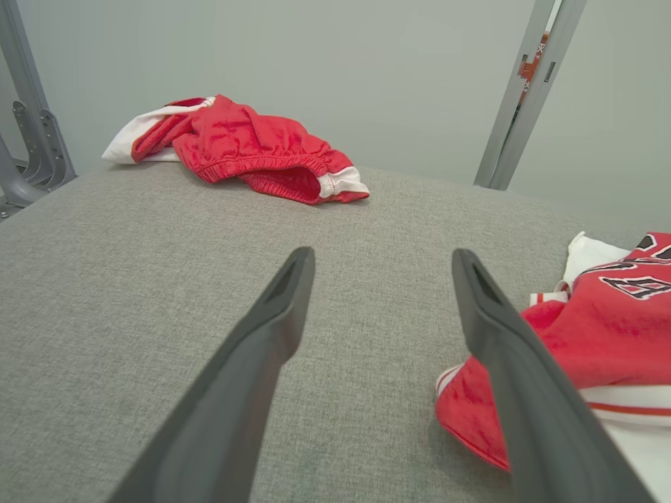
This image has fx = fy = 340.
1. What is the distance between the camera and the garment near x=658, y=336?
Roughly 15.6 cm.
2. closest to cam between the spot at pixel x=372, y=457 and the spot at pixel x=280, y=300?
The nearer one is the spot at pixel x=280, y=300.
3. what's the gap in depth from the spot at pixel x=455, y=441 to the spot at pixel x=49, y=339
It's 3.6 cm farther away.
